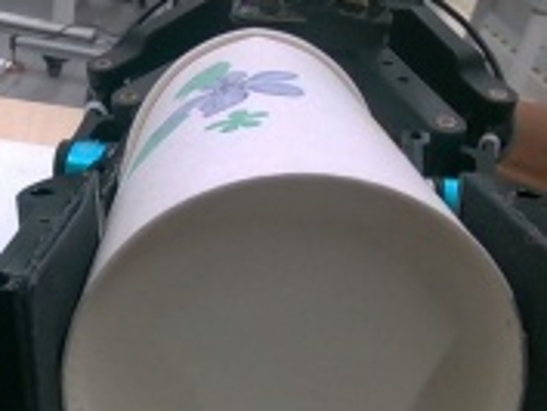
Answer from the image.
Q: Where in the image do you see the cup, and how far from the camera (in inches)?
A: x=288, y=369, 3.2 inches
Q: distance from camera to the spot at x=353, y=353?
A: Approximately 3.2 inches.
